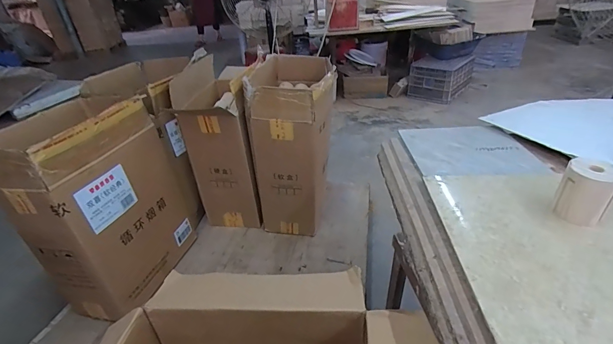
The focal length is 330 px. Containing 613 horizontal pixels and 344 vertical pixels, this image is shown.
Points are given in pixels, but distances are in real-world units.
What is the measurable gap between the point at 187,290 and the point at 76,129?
550 millimetres

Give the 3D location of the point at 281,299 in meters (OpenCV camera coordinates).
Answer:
(-0.052, 0.270, 0.696)

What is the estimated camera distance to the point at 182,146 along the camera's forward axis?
1.36 metres

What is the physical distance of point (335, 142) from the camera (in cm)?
223.6

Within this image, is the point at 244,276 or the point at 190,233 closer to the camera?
the point at 244,276

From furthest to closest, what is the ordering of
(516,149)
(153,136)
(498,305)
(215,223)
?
(215,223) → (153,136) → (516,149) → (498,305)

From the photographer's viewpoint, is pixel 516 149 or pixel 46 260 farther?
pixel 46 260

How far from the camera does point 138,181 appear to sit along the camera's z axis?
1111mm

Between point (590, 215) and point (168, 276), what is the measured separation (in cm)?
84.6

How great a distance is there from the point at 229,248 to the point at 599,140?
126.0cm

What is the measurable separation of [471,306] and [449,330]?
49 mm

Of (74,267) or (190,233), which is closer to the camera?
(74,267)

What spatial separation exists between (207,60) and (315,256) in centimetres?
97.1

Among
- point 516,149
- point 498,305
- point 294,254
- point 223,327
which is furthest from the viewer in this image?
point 294,254

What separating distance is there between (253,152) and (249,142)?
0.04m

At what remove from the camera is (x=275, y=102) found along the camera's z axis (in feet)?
3.75

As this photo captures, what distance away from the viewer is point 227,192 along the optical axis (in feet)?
4.56

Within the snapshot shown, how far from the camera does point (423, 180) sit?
74.8 centimetres

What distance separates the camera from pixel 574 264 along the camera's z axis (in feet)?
1.73

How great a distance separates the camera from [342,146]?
7.136 ft

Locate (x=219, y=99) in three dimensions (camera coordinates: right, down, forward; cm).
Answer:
(-40.8, -34.0, 154.8)

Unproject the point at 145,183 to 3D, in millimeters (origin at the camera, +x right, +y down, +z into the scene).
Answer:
(-553, 40, 1135)

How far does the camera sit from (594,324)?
444mm
